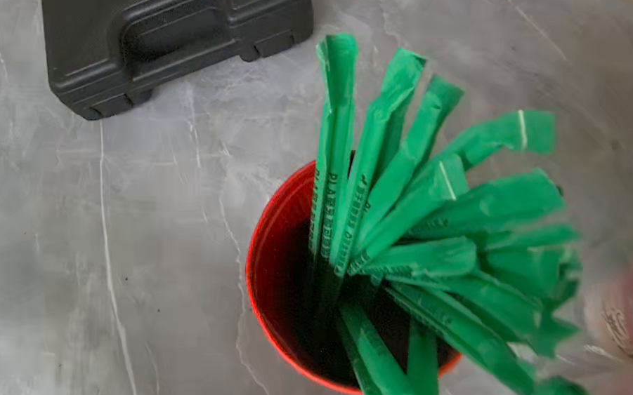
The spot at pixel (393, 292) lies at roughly 0.24 meters from the camera.
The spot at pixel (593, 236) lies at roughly 0.36 meters from the camera.
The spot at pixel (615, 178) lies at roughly 0.37 meters from the camera.
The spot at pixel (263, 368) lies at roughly 0.35 meters from the camera.
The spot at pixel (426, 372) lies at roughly 0.18 meters from the camera.
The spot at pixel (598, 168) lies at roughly 0.37 meters from the camera.
